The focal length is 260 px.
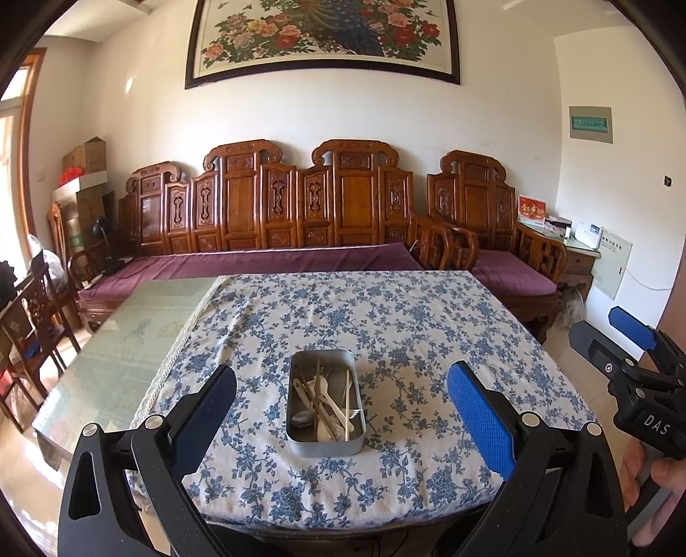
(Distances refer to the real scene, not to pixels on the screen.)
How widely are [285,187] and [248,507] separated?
60.59 inches

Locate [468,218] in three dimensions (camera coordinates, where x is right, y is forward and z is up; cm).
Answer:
(83.3, 156.0, 48.6)

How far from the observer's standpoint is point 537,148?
140.3 centimetres

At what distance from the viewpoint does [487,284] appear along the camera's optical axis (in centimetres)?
111.5

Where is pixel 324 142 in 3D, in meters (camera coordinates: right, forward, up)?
(-0.107, 1.402, 0.899)

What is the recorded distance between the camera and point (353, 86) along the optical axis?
1.26 metres

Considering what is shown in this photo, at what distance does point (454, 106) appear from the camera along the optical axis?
1.32 m

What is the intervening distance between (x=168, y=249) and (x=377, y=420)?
1.74 meters

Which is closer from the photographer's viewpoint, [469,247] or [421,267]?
[469,247]

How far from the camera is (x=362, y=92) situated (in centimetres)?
128.5

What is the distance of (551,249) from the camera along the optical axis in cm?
121.5

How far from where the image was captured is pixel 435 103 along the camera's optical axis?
1.31 meters

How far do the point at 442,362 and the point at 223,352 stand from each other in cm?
51.2

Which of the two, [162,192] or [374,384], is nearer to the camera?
[374,384]

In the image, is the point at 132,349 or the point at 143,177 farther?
the point at 143,177

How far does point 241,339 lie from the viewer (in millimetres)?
620

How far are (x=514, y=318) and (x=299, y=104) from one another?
159.0 centimetres

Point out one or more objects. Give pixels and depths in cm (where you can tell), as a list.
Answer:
- armchair (511, 273): 121.0 cm
- green glass-topped table (127, 329)
- blue-flowered tablecloth (386, 326): 68.2 cm
- rectangular metal tin (299, 436)
